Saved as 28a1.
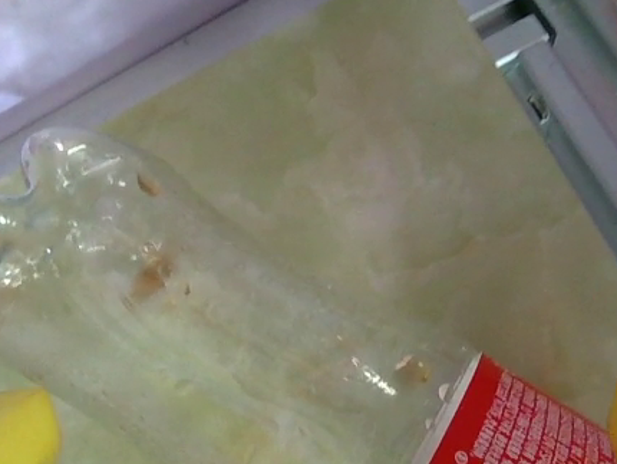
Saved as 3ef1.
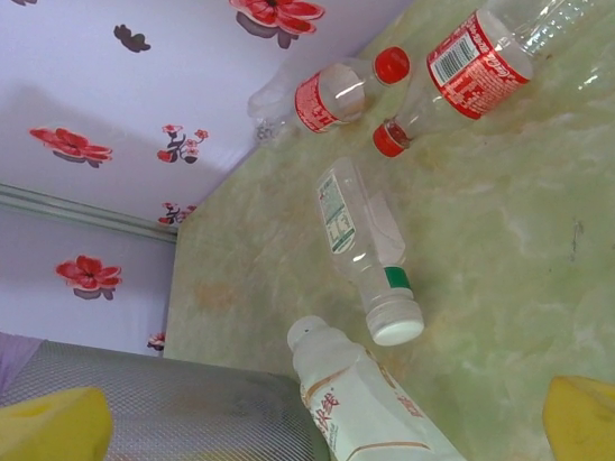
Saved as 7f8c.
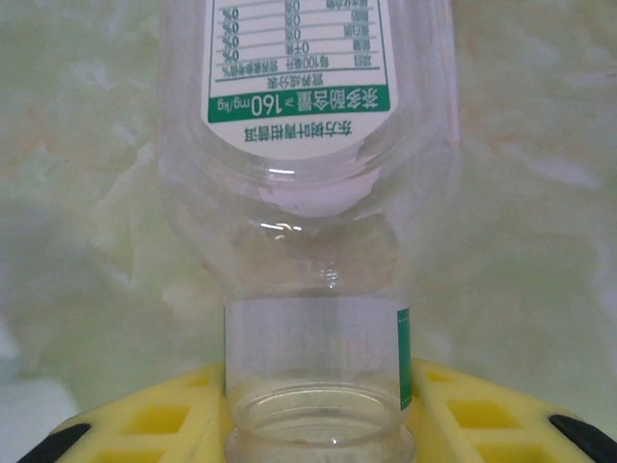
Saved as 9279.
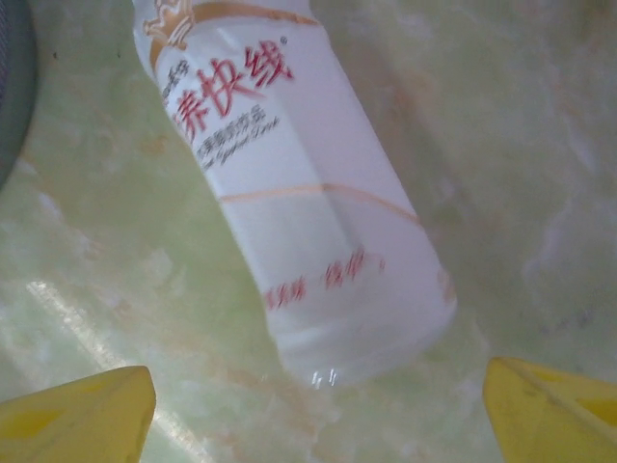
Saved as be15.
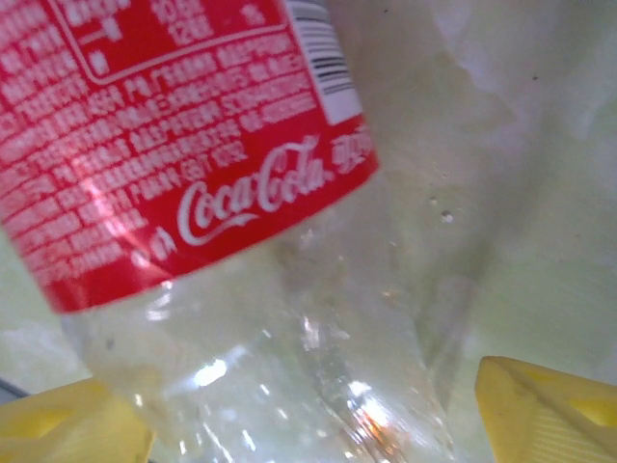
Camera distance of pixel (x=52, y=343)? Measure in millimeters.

126 mm

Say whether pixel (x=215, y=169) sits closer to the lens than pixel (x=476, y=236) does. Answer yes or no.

Yes

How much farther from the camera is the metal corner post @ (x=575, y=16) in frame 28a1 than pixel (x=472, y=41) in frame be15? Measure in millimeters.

100 mm

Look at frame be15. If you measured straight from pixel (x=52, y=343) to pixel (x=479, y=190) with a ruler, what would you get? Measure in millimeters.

142 mm

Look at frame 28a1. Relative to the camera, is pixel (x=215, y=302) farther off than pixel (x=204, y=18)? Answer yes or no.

No

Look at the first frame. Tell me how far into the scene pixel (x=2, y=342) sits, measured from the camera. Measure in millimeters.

175 mm

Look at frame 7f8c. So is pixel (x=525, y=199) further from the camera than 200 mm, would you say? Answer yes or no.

No

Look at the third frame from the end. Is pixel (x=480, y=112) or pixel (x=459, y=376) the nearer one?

Pixel (x=459, y=376)

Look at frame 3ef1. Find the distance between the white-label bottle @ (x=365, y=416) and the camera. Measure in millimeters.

287 mm

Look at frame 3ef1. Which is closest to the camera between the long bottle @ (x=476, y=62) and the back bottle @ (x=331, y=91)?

The long bottle

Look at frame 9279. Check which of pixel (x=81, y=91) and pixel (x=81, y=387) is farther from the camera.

Pixel (x=81, y=91)

